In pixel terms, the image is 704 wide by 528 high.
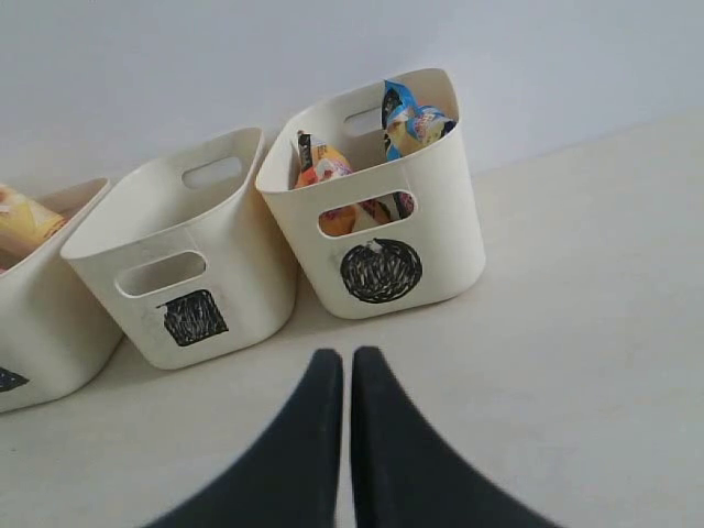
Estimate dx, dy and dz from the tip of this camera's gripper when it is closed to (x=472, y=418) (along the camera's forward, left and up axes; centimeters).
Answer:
(23.9, -8.1, -8.5)

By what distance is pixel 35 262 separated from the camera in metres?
0.50

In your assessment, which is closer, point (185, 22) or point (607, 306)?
point (607, 306)

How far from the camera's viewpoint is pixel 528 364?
1.248 ft

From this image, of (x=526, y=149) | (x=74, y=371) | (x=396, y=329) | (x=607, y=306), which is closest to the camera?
(x=607, y=306)

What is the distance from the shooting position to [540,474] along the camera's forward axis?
31.2 centimetres

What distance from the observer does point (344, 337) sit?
0.48 meters

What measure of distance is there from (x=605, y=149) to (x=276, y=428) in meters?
0.60

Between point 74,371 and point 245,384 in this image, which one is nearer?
point 245,384

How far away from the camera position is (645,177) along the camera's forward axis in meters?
0.52

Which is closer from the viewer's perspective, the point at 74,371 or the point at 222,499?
the point at 222,499

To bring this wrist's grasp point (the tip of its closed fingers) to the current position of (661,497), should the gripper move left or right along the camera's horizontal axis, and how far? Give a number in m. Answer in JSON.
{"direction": "right", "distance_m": 0.160}

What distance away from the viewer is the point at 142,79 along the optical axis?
625 millimetres

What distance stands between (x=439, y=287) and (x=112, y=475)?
0.30 m

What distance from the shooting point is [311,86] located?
2.020ft

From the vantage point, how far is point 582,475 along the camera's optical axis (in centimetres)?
30.3

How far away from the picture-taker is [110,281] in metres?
0.44

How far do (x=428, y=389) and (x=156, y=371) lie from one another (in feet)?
0.92

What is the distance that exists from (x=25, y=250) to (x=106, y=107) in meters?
0.20

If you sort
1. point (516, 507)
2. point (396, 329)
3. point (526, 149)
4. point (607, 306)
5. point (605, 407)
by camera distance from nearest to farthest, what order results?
point (516, 507), point (605, 407), point (607, 306), point (396, 329), point (526, 149)

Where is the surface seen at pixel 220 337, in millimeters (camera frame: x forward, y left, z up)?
(483, 114, -85)

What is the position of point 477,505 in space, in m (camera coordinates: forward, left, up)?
(0.063, -0.015, -0.031)

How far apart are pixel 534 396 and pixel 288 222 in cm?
22.1

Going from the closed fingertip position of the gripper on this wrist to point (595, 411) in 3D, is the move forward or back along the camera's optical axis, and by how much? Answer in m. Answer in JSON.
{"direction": "forward", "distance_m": 0.212}

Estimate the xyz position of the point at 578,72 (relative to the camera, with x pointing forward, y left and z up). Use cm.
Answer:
(58.9, -24.6, 18.2)

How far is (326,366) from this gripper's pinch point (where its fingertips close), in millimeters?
18

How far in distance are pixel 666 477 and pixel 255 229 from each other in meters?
0.34
